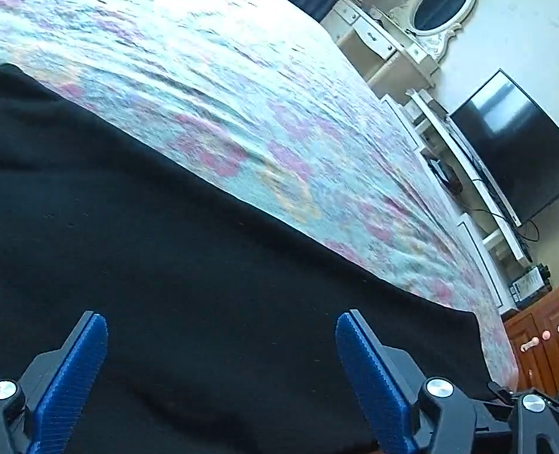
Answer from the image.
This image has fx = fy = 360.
[INFO] camera-nearest of the spot at (228, 252) and the spot at (159, 111): the spot at (228, 252)
[INFO] the spot at (272, 238) depth: 11.8 in
[INFO] the spot at (288, 375) depth (from camera): 9.0 in
[INFO] nearer of the spot at (461, 71) and the spot at (349, 217): the spot at (349, 217)
[INFO] distance between the spot at (349, 217) and the spot at (228, 252): 8.6 in
[INFO] the spot at (159, 111) to the spot at (419, 133) straight line: 82.4 in
[INFO] camera depth of the spot at (419, 133): 82.1 in
